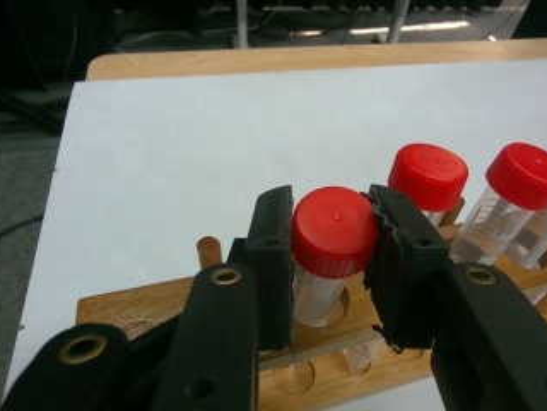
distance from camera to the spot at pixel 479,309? Around 59 millimetres.
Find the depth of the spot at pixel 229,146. 310 millimetres from the camera.
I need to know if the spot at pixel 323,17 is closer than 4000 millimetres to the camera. Yes.
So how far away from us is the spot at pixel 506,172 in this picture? About 107 millimetres from the camera.
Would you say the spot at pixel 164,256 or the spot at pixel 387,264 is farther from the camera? Probably the spot at pixel 164,256.
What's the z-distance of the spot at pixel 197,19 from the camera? Roughly 1512 millimetres from the viewpoint.
